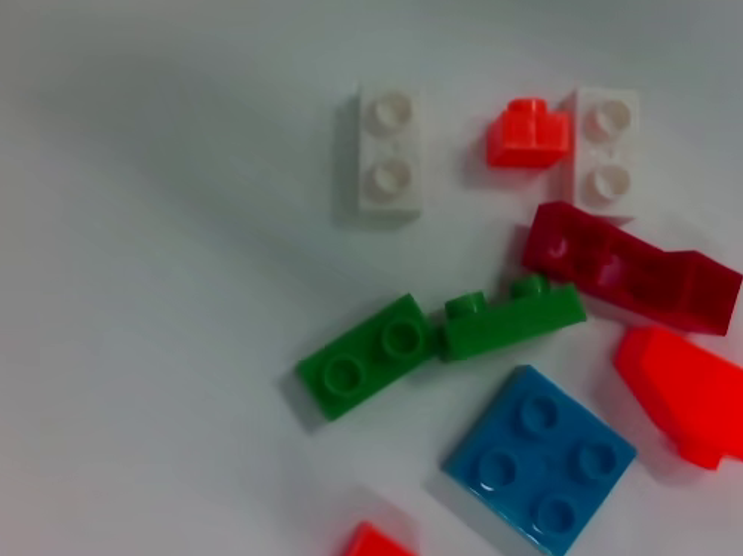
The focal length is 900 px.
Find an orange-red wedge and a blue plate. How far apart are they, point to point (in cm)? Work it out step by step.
Orange-red wedge: at (697, 395), depth ≈ 20.1 cm
Blue plate: at (539, 463), depth ≈ 20.1 cm
Offset across the image ≈ 3.8 cm
Depth offset = 20.1 - 20.1 = 0.0 cm
Total distance = √(offset across the image² + depth offset²) = √(3.8² + 0.0²) = 3.8 cm
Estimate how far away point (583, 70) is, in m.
0.224
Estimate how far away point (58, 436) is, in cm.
20.6
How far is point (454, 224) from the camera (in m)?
0.217
